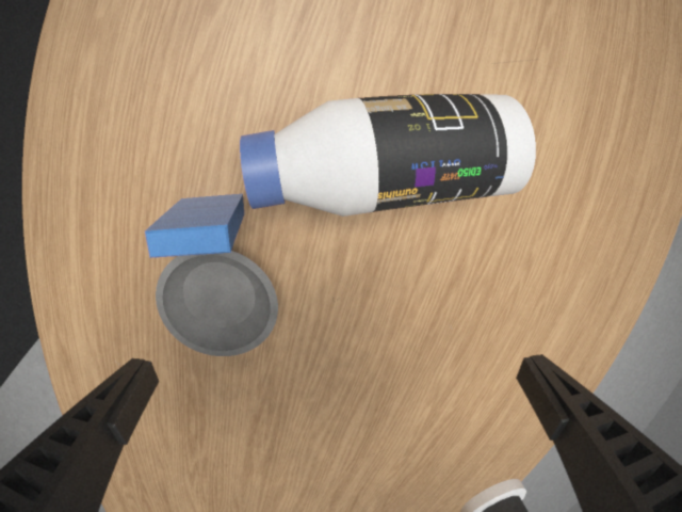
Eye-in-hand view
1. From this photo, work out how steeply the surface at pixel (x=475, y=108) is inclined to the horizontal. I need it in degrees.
48
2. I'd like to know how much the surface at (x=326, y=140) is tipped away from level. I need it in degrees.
35
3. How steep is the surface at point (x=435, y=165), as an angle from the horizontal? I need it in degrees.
8
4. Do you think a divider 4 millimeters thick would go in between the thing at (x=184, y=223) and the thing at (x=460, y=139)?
yes
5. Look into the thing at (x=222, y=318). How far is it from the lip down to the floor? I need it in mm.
11
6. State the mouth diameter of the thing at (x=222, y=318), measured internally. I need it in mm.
56
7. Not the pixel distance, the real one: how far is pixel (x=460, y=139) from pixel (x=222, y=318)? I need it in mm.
146
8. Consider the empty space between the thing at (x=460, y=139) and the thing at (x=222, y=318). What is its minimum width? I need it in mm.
26
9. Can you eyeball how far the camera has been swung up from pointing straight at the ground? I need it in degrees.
25
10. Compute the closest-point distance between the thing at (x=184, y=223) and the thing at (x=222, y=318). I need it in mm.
11
